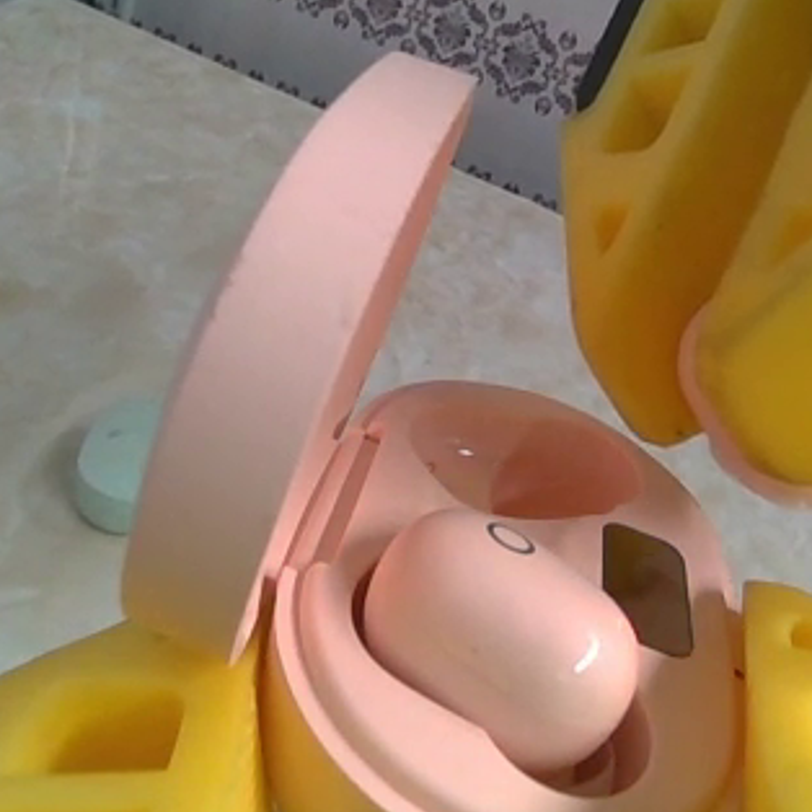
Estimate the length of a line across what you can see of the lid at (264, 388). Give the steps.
Actual size ≈ 4.9 cm
Endpoints: (156, 629), (414, 59)
Size in the image = √((414 - 156)² + (629 - 59)²) = 626 px
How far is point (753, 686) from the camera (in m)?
0.073
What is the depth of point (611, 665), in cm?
7.2
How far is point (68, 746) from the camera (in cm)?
6.9
